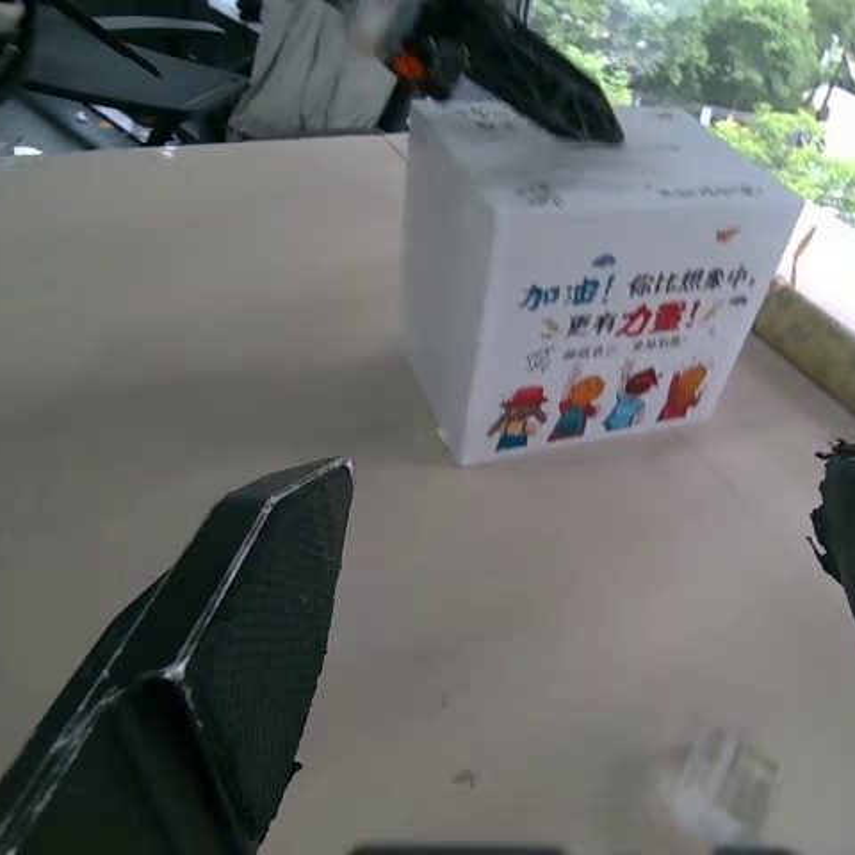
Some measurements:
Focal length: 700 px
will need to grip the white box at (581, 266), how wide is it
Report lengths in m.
Maybe 0.184 m.
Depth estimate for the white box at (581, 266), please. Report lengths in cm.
Estimated at 29.5 cm.
